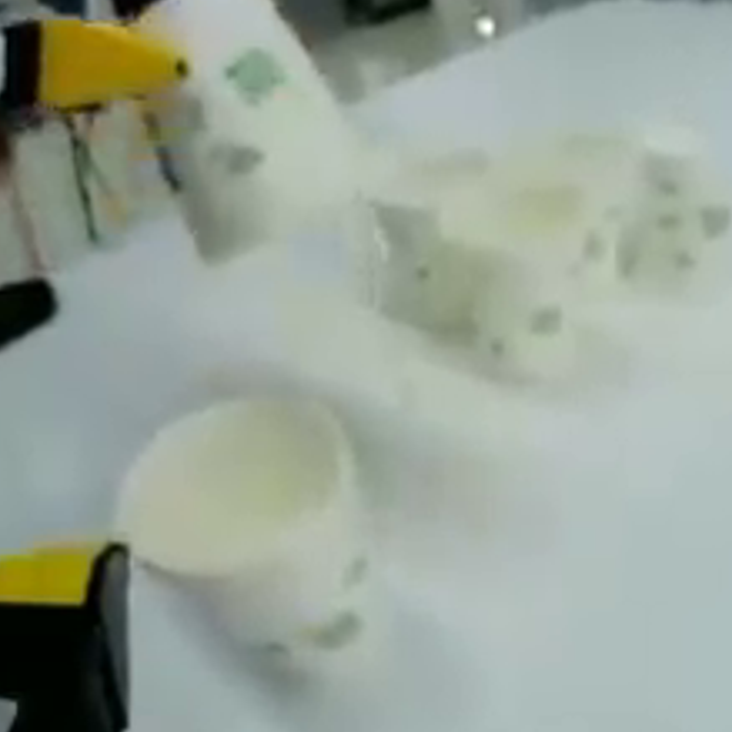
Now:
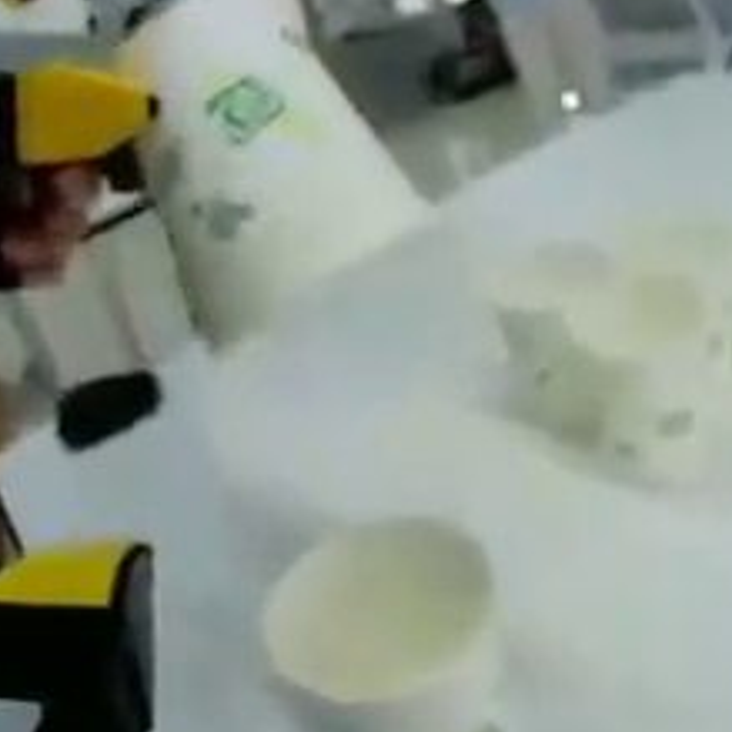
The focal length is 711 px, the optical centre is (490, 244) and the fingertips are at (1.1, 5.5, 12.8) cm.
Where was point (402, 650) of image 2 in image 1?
[249, 524]
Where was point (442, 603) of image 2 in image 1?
[290, 481]
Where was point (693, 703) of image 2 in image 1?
[555, 600]
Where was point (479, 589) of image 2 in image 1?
[328, 470]
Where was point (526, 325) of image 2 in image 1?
[404, 221]
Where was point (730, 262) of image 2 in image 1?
[615, 168]
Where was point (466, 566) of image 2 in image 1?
[316, 447]
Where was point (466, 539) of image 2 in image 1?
[321, 422]
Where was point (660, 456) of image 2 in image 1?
[528, 353]
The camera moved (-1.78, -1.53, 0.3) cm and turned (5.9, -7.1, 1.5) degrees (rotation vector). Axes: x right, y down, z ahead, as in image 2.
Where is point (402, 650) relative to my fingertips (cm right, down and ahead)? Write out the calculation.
Same point in image 1: (249, 524)
Lens distortion: too large to triangulate
Depth by eye ≈ 17.3 cm
Right of the camera ≈ -2.4 cm
Down from the camera ≈ 11.3 cm
Offset = (right, down, depth) − fingertips = (-2.4, 11.3, 17.3) − (1.1, 5.5, 12.8) = (-3.5, 5.8, 4.5) cm
Is that point where the fingertips would close? no
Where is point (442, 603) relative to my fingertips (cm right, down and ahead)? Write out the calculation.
Same point in image 1: (290, 481)
Lens distortion: too large to triangulate
Depth by eye ≈ 18.7 cm
Right of the camera ≈ -1.4 cm
Down from the camera ≈ 10.4 cm
Offset = (right, down, depth) − fingertips = (-1.4, 10.4, 18.7) − (1.1, 5.5, 12.8) = (-2.5, 4.9, 5.9) cm
Is that point where the fingertips would close? no
